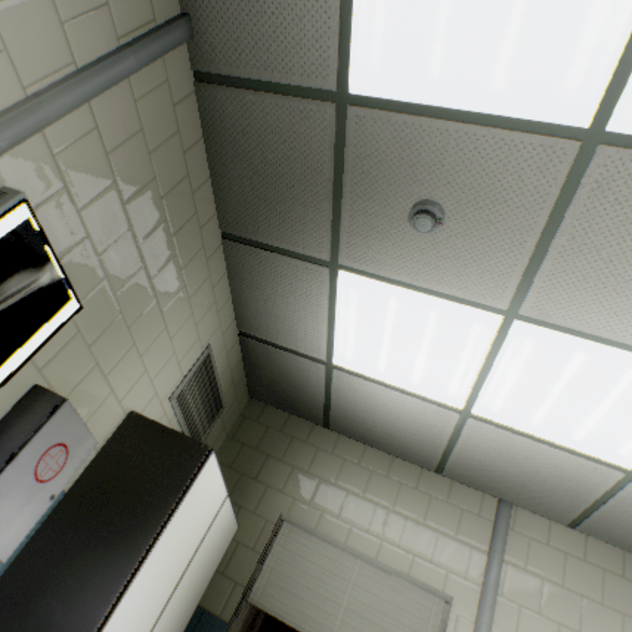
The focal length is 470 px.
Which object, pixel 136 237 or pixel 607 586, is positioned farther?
pixel 607 586

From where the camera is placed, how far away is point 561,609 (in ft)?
11.4

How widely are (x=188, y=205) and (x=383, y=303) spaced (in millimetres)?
1290

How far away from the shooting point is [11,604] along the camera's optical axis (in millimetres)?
1985

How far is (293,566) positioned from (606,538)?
2.32 m

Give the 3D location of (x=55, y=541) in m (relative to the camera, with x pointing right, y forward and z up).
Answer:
(-1.25, 2.17, -1.08)

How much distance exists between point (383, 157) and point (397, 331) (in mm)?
1177

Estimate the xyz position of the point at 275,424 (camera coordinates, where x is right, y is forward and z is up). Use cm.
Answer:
(-40, 437, -100)

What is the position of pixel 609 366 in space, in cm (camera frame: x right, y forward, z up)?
(150, 259, -26)

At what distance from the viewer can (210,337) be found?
3.38 metres

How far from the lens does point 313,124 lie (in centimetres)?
226

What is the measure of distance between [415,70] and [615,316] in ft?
4.85

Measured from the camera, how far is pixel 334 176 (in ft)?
7.99

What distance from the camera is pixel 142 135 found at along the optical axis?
212 centimetres

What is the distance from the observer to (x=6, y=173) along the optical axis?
1.55 metres

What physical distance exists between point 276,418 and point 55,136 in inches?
127

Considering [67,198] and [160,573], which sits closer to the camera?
[67,198]

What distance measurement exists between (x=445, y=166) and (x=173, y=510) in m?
2.07

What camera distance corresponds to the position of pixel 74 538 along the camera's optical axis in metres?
2.18

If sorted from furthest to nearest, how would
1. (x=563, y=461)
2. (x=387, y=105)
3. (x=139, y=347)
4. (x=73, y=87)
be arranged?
1. (x=563, y=461)
2. (x=139, y=347)
3. (x=387, y=105)
4. (x=73, y=87)

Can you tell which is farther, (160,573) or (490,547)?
(490,547)

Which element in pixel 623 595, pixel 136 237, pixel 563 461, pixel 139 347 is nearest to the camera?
pixel 136 237

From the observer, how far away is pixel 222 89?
2.31 meters
